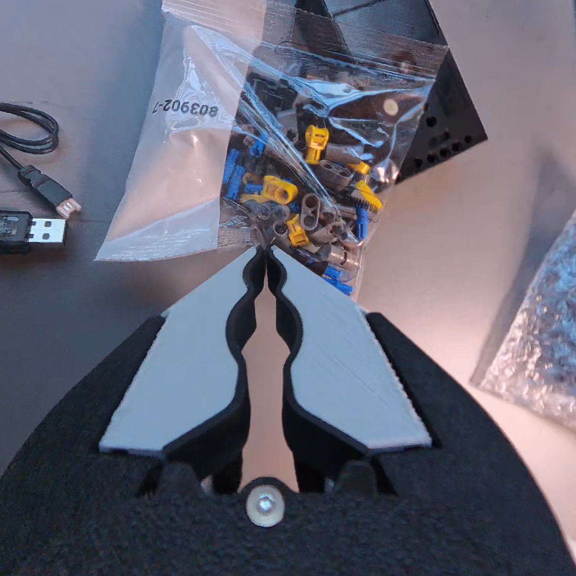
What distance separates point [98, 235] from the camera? 14.9 cm.
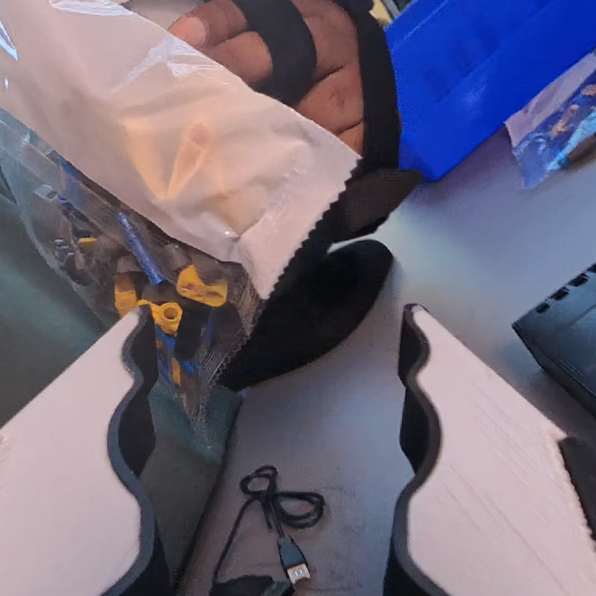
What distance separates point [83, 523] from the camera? 7.3 cm.
